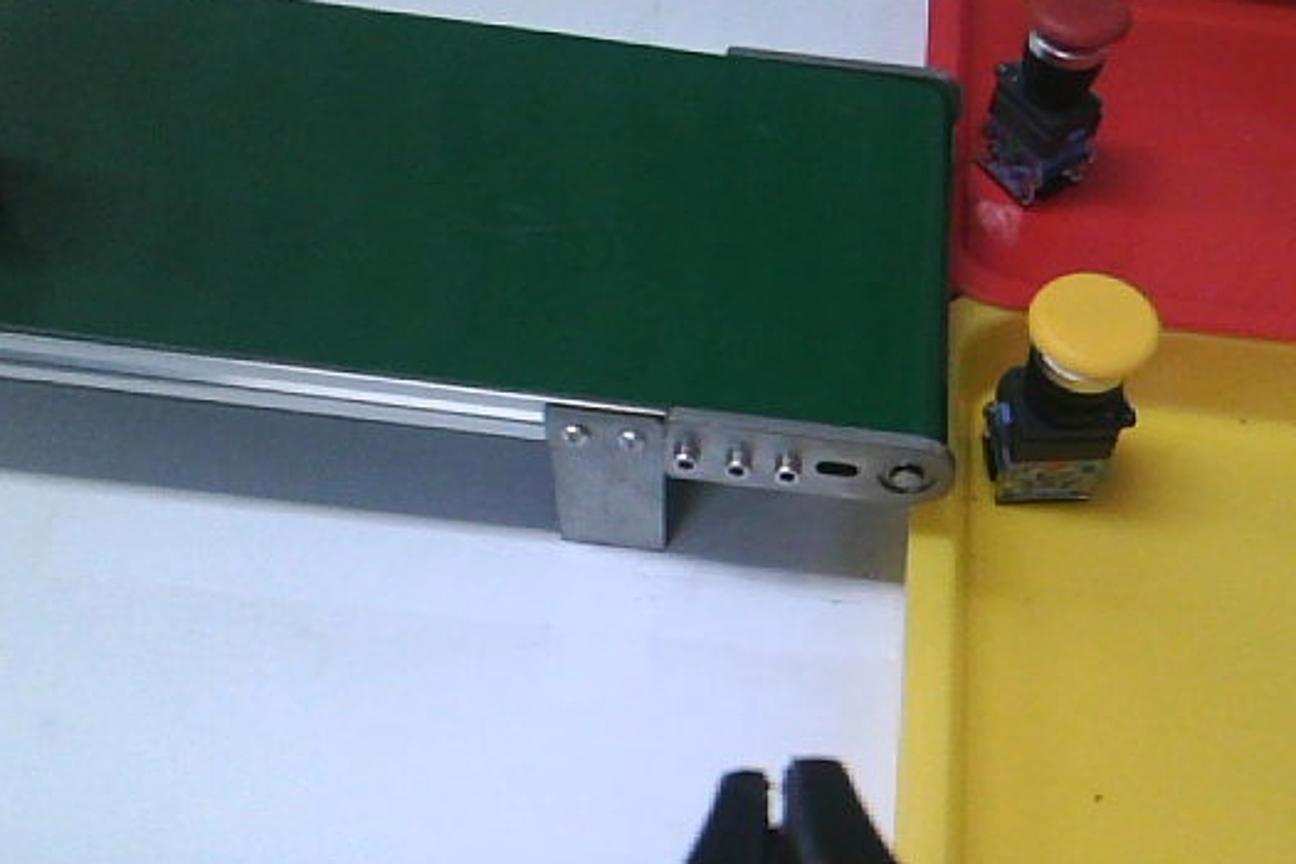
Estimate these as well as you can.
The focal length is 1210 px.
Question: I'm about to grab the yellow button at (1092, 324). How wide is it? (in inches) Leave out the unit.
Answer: 1.4

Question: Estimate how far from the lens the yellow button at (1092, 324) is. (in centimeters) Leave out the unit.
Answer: 34.8

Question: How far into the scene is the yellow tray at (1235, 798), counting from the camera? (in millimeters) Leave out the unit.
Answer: 354

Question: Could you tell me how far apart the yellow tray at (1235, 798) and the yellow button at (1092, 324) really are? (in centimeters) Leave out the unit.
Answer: 14.3

